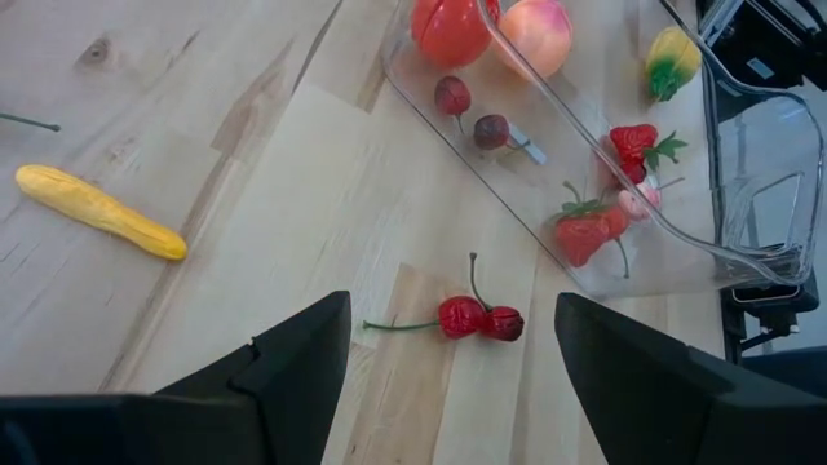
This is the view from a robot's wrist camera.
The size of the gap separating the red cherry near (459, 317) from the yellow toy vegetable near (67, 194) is 12.1 cm.
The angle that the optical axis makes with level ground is 59°.
